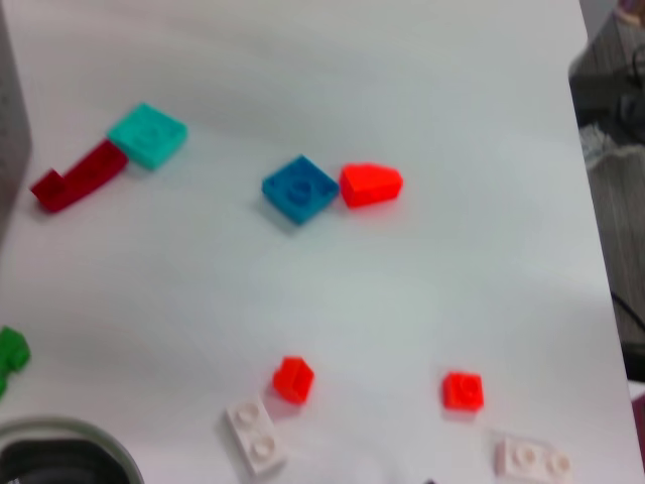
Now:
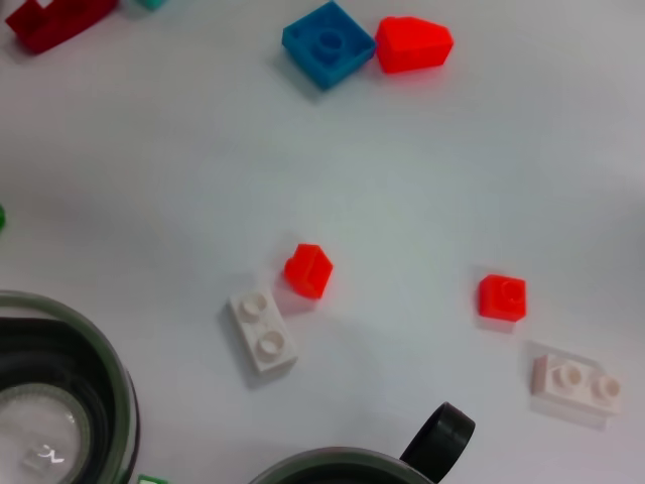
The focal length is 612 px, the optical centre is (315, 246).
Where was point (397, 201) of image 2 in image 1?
[366, 313]
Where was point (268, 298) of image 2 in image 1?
[259, 407]
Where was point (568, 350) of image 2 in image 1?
[525, 435]
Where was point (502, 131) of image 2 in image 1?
[450, 249]
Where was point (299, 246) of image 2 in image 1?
[285, 358]
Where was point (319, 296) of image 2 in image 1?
[304, 401]
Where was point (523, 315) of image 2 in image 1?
[482, 405]
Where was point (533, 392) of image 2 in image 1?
[497, 474]
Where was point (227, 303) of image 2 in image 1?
[224, 413]
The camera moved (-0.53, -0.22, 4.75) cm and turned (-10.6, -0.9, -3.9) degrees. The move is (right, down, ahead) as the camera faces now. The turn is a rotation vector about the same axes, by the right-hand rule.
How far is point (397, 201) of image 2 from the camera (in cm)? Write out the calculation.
Match in image 1: (366, 313)
Lens distortion: small
Corrected for the turn = (366, 313) rotated by (10.6, 0.9, 3.9) degrees = (375, 203)
Disparity in x = 375 - 397 = -22 px
Pixels from centre = 375 - 315 = 60 px
Depth = (focal length × move right - pixels from centre × move ahead) / disparity = (612 × (-0.53) - 60 × 4.75) / (-22) = (-324.36 - 285) / (-22) = -609.36 / (-22) = 27.7 cm
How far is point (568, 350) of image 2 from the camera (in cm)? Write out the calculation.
Match in image 1: (525, 435)
Lens distortion: small
Corrected for the turn = (525, 435) rotated by (10.6, 0.9, 3.9) degrees = (518, 331)
Disparity in x = 518 - 568 = -50 px
Pixels from centre = 518 - 315 = 203 px
Depth = (focal length × move right - pixels from centre × move ahead) / disparity = (612 × (-0.53) - 203 × 4.75) / (-50) = (-324.36 - 964.25) / (-50) = -1288.61 / (-50) = 25.8 cm
